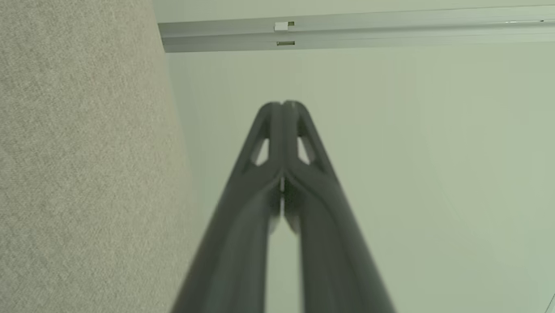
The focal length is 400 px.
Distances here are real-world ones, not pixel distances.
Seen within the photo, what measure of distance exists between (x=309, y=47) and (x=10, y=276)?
63.3 centimetres

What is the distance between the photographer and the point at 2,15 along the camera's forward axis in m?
0.179

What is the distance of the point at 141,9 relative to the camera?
340 mm

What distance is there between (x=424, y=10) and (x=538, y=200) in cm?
55.7

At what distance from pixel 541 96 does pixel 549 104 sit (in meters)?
0.027

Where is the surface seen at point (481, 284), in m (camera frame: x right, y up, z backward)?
(0.558, -0.344, -1.133)

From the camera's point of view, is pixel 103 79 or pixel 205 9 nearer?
pixel 103 79

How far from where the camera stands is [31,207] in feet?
0.695

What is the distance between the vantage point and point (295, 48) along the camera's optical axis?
0.743 meters

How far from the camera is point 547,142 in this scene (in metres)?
0.816

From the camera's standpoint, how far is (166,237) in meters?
0.414

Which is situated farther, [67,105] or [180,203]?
[180,203]

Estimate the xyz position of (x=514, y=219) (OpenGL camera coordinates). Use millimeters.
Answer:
(566, -147, -969)

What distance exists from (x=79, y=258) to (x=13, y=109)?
0.111 meters

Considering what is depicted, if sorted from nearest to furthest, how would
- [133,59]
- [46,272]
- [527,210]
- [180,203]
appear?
[46,272] < [133,59] < [180,203] < [527,210]

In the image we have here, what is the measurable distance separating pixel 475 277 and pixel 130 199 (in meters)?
1.064

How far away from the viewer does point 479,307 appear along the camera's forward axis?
3.921 feet

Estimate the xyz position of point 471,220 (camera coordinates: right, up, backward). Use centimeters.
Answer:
(46.9, -15.2, -98.4)

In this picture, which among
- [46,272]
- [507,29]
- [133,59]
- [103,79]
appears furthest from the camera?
[507,29]

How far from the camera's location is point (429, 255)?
3.536ft

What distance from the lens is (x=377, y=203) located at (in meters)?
0.979

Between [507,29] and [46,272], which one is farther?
[507,29]

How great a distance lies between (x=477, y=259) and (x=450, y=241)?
0.103 metres
